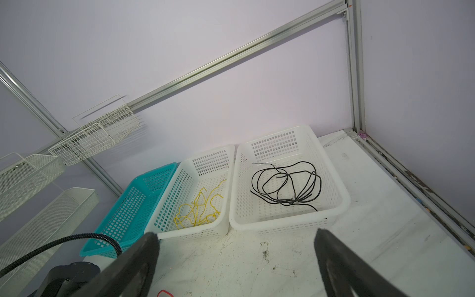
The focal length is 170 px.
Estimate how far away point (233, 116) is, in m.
0.667
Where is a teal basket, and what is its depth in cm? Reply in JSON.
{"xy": [124, 223], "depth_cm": 68.5}
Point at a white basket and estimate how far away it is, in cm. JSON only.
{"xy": [291, 145], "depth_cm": 62.4}
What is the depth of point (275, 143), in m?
0.633
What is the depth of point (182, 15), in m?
0.515
